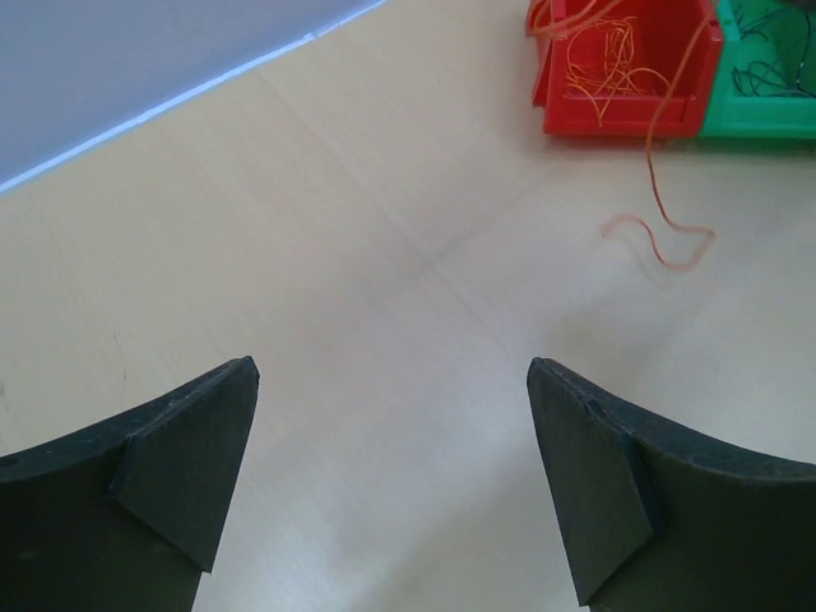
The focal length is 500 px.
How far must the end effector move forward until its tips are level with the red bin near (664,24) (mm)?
~360 millimeters
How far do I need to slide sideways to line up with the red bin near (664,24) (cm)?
21.7 centimeters right
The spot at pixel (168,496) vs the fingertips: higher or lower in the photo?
lower
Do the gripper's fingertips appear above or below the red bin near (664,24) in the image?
below
